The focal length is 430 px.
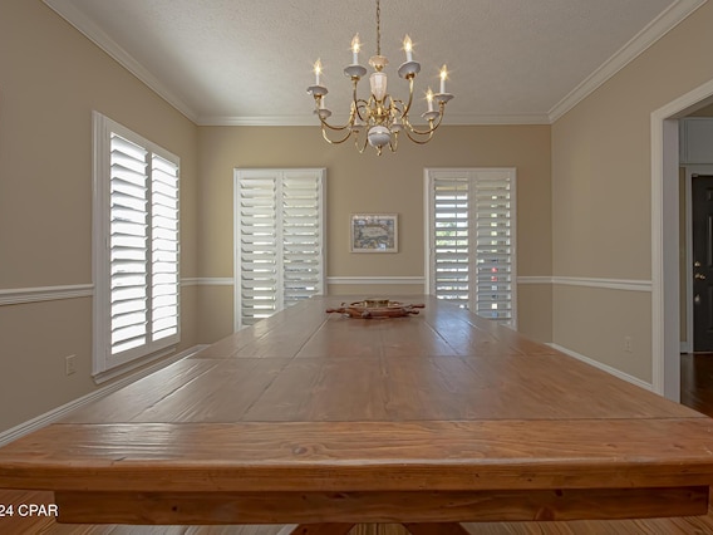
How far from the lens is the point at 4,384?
236 centimetres

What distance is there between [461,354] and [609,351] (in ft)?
10.6

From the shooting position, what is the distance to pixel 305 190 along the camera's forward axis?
15.8 ft

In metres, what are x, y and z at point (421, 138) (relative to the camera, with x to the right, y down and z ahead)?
(0.74, -1.47, 4.88)

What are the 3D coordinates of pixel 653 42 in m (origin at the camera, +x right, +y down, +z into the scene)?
(2.16, -1.64, 3.06)

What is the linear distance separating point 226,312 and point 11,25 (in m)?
3.16

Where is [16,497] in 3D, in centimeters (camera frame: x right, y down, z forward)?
(-146, 99, 189)

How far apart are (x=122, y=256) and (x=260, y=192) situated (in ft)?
5.97

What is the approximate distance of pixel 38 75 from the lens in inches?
102

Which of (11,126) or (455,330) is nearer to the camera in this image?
(455,330)

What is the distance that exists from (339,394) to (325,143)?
4348 mm

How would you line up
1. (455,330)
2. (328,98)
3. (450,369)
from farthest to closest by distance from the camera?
1. (328,98)
2. (455,330)
3. (450,369)

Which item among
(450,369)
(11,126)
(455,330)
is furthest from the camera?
(11,126)

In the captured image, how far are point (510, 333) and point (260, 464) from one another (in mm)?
1151

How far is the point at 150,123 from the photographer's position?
3.89m

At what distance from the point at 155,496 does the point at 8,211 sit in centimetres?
247

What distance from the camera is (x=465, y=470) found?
56 centimetres

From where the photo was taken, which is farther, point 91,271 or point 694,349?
point 694,349

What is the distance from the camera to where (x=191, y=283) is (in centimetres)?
480

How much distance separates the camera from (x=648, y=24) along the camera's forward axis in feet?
9.73

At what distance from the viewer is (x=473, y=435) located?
633 mm

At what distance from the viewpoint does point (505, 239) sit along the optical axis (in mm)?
4792

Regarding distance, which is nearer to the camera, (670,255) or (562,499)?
(562,499)
